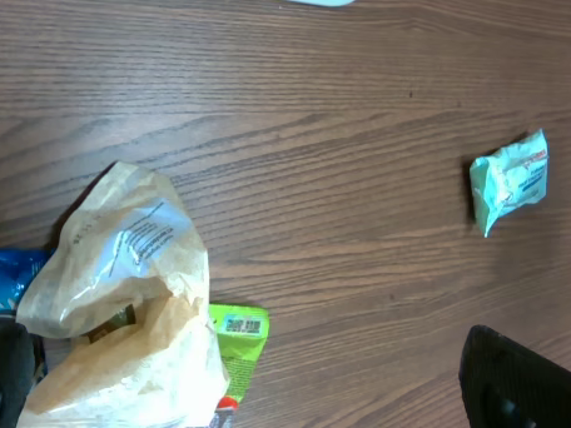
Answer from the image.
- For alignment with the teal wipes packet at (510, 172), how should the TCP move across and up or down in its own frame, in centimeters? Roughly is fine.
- right by 28cm, down by 8cm
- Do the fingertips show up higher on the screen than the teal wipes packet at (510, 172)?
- no
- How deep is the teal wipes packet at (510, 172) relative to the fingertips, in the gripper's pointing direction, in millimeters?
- approximately 326mm
